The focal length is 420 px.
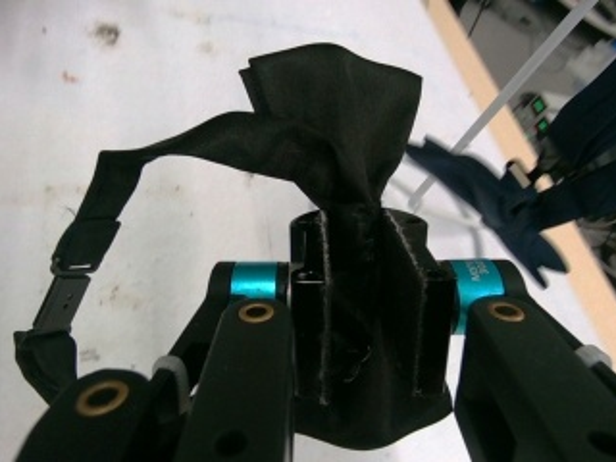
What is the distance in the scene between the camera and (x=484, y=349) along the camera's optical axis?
0.065 metres

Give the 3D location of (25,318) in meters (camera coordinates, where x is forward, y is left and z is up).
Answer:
(0.201, 0.136, -0.042)

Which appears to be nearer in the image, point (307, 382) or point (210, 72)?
point (307, 382)

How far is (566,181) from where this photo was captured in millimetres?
176

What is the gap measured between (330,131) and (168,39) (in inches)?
11.36

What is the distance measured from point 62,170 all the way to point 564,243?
39.8cm

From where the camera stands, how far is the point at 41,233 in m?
0.223

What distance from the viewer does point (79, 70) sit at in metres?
0.286

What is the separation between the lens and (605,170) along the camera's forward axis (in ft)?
0.541

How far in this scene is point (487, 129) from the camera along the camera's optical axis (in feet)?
1.307

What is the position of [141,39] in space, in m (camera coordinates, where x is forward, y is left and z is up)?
(0.319, 0.127, 0.147)

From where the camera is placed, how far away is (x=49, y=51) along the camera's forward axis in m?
0.286

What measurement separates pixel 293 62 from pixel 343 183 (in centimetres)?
2.9

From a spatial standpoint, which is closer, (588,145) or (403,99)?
(403,99)

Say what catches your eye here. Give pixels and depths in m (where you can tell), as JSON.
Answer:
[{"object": "clasp", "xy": [68, 280]}, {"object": "blue cloth", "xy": [520, 210], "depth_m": 0.170}]

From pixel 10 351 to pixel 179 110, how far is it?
180mm

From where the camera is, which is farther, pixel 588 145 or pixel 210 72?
pixel 210 72

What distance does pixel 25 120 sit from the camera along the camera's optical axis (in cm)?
25.4
